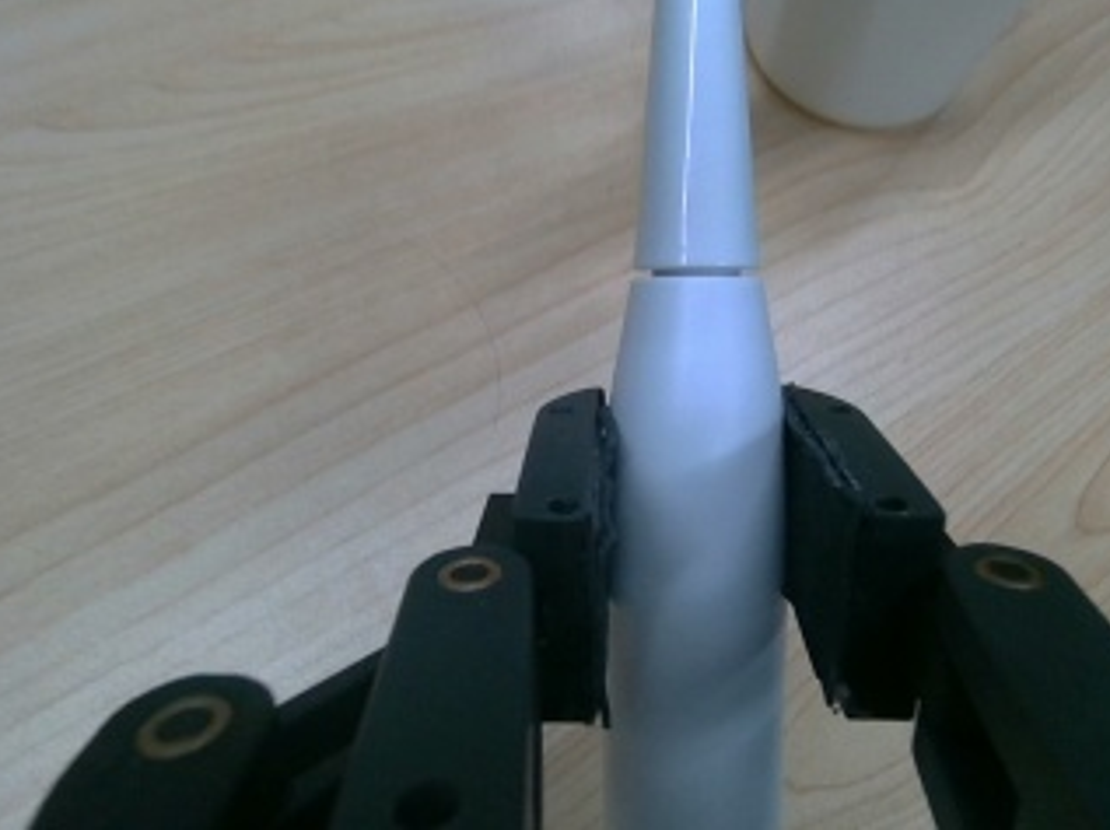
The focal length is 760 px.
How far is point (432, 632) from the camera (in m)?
0.063
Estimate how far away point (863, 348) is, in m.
0.200
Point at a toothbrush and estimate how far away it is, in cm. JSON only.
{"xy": [698, 400], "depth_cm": 9.3}
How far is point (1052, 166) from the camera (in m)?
0.229
